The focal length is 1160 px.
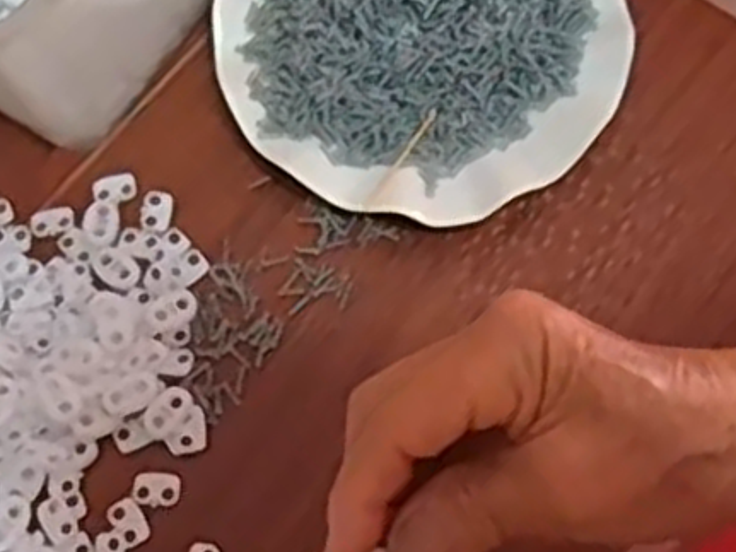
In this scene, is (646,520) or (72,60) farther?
(72,60)

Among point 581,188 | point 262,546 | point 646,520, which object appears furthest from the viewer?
point 581,188

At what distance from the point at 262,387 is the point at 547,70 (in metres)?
0.188

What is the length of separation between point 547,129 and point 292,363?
151mm

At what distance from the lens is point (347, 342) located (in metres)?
0.492

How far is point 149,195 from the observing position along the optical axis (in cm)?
51.8

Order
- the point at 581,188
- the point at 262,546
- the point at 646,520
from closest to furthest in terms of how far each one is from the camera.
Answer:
the point at 646,520, the point at 262,546, the point at 581,188

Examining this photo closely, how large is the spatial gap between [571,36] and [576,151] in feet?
0.197

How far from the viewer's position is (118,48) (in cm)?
52.5

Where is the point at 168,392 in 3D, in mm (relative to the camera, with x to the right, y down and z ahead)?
(-82, 47, 479)

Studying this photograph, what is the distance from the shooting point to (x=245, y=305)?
499mm

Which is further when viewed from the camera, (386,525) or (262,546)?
(262,546)

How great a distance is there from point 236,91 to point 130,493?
0.580ft

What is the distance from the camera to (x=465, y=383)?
0.292m

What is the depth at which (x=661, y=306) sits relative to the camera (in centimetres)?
49.9

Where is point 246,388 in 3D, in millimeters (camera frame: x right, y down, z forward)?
(-51, 47, 488)

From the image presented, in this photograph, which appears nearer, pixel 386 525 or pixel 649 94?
pixel 386 525

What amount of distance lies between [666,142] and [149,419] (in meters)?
0.261

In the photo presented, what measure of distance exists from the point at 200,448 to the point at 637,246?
20.8 centimetres

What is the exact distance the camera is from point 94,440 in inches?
18.79

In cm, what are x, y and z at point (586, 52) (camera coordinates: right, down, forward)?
(9.9, -10.1, 51.9)

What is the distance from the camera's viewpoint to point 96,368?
1.562ft

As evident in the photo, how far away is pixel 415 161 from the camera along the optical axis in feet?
1.668
